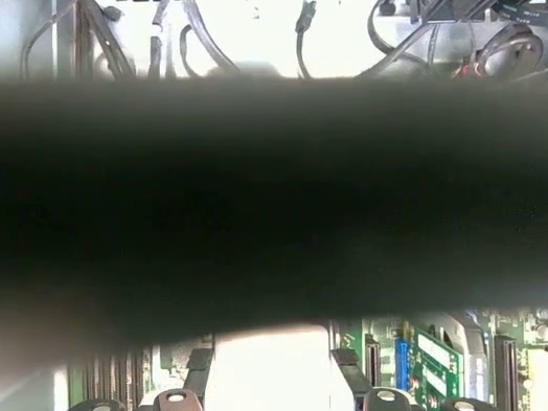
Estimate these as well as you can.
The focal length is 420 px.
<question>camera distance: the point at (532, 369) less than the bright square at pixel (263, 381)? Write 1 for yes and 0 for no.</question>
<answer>0</answer>
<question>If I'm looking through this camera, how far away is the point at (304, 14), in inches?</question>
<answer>10.4 in</answer>
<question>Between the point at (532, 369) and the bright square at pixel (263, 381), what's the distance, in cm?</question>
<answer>18.0 cm</answer>
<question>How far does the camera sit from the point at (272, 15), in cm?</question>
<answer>17.6 cm</answer>
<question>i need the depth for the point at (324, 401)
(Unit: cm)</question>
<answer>18.5 cm</answer>
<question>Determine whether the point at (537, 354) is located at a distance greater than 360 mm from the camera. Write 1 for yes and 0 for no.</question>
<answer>0</answer>
